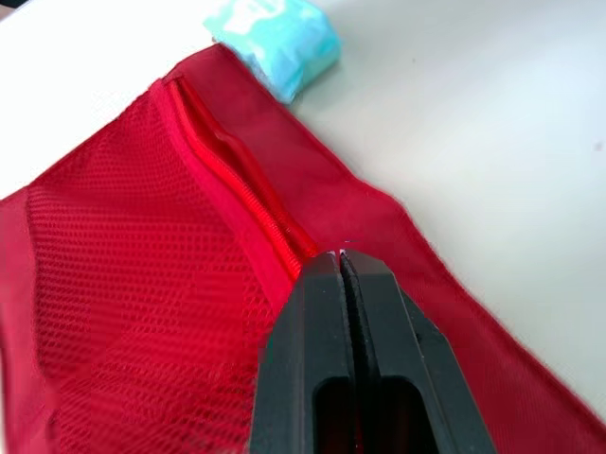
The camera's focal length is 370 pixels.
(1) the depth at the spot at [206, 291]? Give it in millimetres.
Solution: about 131 millimetres
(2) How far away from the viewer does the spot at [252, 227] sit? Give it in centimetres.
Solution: about 13.2 centimetres
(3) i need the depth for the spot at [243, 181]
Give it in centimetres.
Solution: about 14.0 centimetres
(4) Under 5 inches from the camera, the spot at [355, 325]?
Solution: yes
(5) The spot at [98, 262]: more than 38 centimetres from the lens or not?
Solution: no
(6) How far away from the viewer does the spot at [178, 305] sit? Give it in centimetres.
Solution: about 13.5 centimetres
